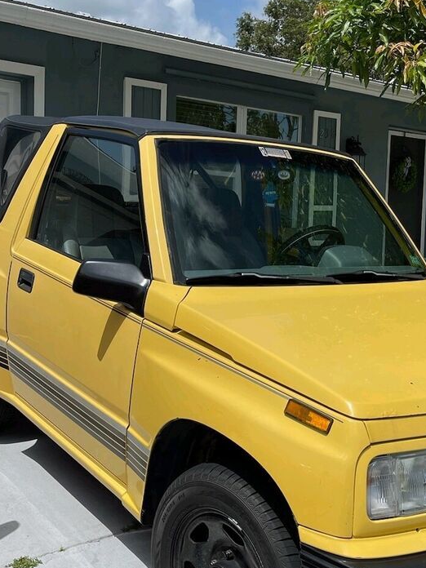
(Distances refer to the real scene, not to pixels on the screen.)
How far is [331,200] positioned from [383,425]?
1.83 m

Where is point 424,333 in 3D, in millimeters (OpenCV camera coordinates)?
(791, 185, 2561)

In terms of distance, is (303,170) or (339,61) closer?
(303,170)

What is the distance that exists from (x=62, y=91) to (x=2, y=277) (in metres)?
4.90

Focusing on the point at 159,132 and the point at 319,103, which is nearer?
the point at 159,132

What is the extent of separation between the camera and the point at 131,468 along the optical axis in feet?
9.11

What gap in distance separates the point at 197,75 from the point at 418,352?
741 cm

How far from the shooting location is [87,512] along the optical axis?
3612 millimetres

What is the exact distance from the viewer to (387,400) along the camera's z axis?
1.99m

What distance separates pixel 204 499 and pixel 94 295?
35.5 inches

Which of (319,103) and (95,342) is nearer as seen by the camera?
(95,342)

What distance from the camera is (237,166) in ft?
10.6

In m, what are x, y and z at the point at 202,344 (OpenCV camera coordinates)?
(-0.03, 0.21, 2.43)

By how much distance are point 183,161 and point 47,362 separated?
1.17 meters

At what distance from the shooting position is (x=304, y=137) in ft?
34.0

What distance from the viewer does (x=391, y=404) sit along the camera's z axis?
198 cm

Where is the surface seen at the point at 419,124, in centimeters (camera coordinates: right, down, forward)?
(352, -273, 1167)

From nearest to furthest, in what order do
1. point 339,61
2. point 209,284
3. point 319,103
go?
point 209,284, point 339,61, point 319,103

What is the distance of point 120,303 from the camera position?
2863 millimetres

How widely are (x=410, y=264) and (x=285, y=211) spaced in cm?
77

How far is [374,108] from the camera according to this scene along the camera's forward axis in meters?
11.1

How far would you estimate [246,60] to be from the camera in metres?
8.89

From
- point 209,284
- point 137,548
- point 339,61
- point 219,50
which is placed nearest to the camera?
point 209,284
